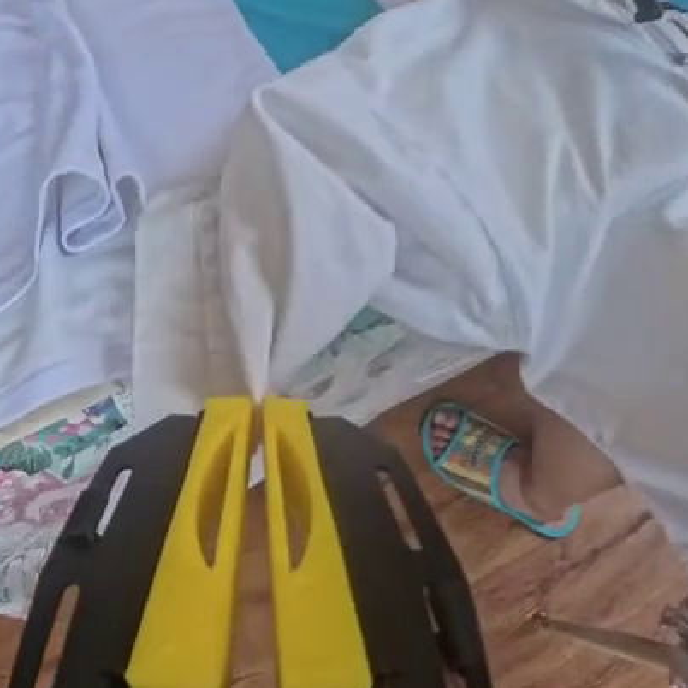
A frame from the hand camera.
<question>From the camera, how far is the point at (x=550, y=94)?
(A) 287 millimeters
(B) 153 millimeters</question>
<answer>A</answer>
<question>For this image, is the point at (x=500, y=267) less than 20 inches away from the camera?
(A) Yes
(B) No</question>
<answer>A</answer>
